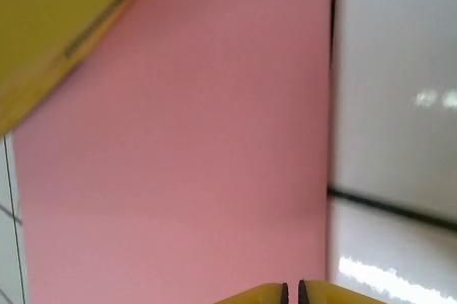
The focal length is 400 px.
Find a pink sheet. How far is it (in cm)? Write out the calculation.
Position in the image: (172, 165)
Endpoints: (15, 146), (325, 153)
Span in pixels = √((325 - 15)² + (153 - 146)²) = 310 px
Real span ≈ 9.3 cm
Distance = focal length × real span / span in pixels = 400 × 9.3 / 310 = 12.0 cm
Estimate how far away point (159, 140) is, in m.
0.12
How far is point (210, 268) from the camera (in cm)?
12.7
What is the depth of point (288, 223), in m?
0.12
